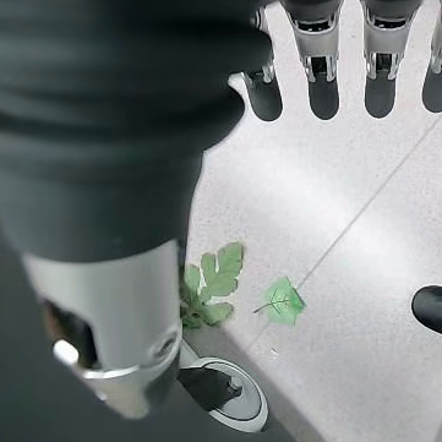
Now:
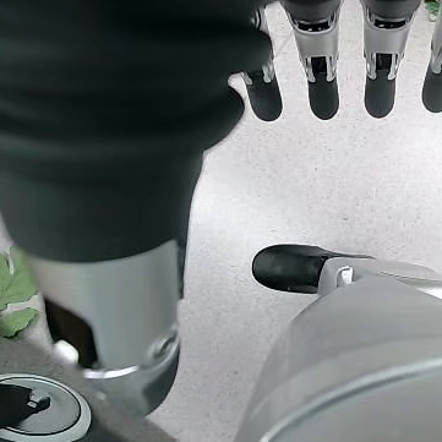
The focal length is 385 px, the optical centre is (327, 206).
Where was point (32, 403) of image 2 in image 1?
[230, 389]
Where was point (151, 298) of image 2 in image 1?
on the gripper
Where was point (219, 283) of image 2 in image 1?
[379, 313]
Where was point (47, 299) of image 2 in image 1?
on the gripper
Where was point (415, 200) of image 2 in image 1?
out of view
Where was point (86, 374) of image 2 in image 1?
on the gripper
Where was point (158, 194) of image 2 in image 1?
on the gripper
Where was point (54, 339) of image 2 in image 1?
on the gripper
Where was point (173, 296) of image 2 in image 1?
on the gripper
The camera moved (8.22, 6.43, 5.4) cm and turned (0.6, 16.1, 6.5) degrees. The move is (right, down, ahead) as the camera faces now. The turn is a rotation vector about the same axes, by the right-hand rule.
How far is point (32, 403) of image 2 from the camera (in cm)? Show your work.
In image 1: (230, 389)
Lens distortion: small
With the camera's turn undone = (230, 389) rotated by (-0.6, -16.1, -6.5) degrees = (128, 433)
Parallax in x = 128 - 32 = 96 px
Pixels from centre = 128 - 327 = -199 px
Depth = (focal length · move right - pixels from centre · move ahead) / parallax = (385 · 8.22 - (-199) · 5.4) / 96 = (3164.7 - (-1074.6)) / 96 = 4239.3 / 96 = 44.2 cm
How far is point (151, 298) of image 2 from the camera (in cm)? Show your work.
In image 1: it moves with the camera, so can't triangulate
Depth ≈ 7.3 cm
